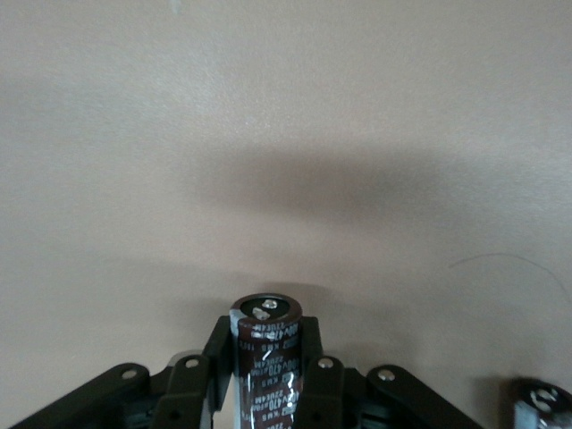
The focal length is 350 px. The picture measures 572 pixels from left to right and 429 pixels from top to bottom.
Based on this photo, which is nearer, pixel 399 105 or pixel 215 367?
pixel 215 367

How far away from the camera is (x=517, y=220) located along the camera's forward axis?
16.9cm

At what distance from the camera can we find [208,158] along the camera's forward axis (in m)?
0.168

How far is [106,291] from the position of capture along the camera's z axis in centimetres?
18.4

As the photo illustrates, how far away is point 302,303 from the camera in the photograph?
0.594 ft

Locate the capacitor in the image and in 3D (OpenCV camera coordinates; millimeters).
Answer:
(266,361), at (-9, 56, 135)

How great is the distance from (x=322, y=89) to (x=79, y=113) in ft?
0.386

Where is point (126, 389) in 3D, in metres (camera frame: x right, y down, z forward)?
(-0.049, 0.051, 0.103)

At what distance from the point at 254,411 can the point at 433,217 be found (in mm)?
120

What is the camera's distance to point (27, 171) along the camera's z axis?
0.173 metres

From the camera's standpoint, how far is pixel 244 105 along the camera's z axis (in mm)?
163

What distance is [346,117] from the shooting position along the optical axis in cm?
16.2

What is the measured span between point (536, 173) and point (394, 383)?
127 millimetres

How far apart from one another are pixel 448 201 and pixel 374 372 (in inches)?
3.74

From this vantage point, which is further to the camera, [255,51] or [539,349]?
[539,349]

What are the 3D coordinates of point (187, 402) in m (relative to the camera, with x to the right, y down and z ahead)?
(-0.027, 0.049, 0.091)

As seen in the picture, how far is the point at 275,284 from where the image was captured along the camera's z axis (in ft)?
0.589

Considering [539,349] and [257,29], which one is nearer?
[257,29]
